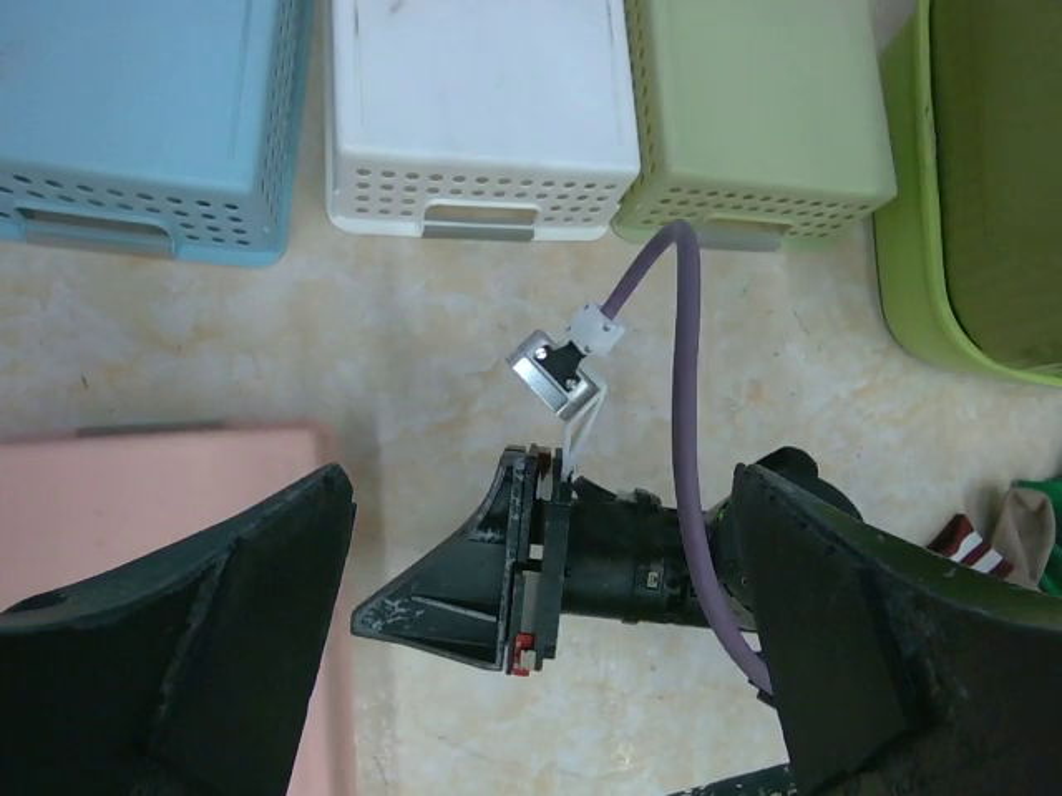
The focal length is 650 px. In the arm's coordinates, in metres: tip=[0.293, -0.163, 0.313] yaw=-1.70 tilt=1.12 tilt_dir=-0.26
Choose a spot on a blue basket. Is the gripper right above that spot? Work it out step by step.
Blue basket: at (150, 111)
Going straight down, the gripper lands at: (430, 526)
Error right in the image ≈ -0.168 m
Error up in the image ≈ 0.212 m
Image right, in the arm's axes = (cos(yaw), sin(yaw)) = (cos(-1.70), sin(-1.70)) = (-0.129, -0.992)
Image up, in the arm's axes = (-sin(yaw), cos(yaw)) = (0.992, -0.129)
Move = error right · image right + error up · image up = -0.168 · (-0.129, -0.992) + 0.212 · (0.992, -0.129) = (0.232, 0.139) m
Target = tip + move = (0.293, -0.163) + (0.232, 0.139) = (0.525, -0.024) m
Distance to move = √(0.232² + 0.139²) = 0.270 m
Lined up (within 0.02 m)? 0.270 ≥ 0.02, so no
